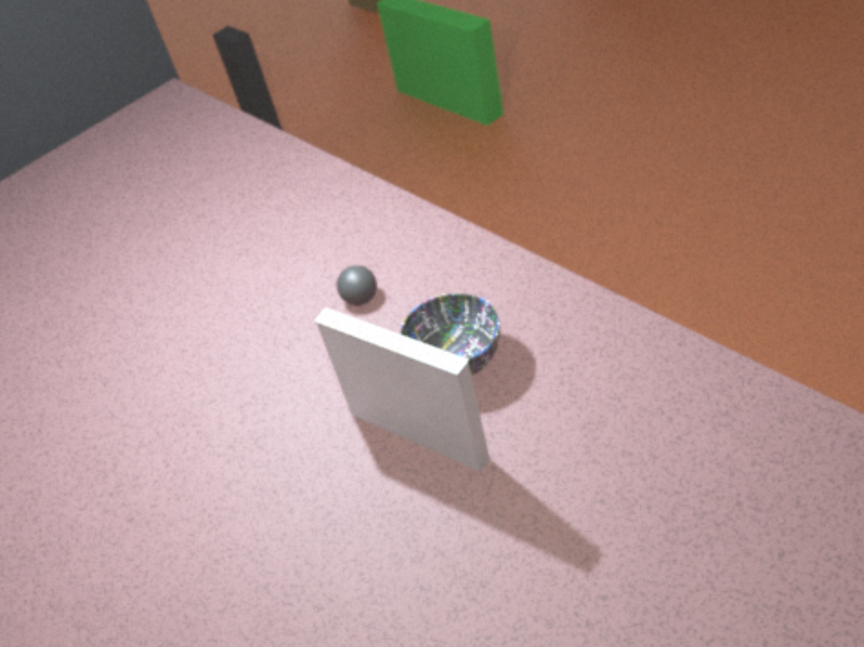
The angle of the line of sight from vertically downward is 47 degrees.
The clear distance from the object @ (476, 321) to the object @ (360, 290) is 10.7 centimetres.
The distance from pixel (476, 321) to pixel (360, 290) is 17.2 centimetres.
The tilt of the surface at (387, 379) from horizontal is 90 degrees.
